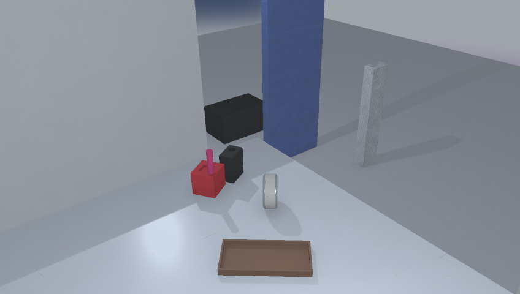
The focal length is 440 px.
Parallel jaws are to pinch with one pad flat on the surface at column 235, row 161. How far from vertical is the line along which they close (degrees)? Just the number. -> 90
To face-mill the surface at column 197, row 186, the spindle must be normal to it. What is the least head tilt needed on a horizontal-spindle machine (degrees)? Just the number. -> 0
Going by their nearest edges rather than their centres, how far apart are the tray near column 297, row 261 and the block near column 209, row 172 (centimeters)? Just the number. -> 18
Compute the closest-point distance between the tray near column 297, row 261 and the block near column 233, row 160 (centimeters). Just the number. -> 24
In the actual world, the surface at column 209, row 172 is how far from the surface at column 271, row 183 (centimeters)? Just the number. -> 17
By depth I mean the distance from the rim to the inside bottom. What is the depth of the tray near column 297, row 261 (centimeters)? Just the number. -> 1
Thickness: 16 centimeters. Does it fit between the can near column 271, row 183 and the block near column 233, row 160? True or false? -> false
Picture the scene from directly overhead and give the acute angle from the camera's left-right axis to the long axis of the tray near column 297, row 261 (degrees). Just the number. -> 3
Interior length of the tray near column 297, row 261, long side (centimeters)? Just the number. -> 18
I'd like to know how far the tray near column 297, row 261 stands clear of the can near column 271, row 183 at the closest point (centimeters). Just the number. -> 11
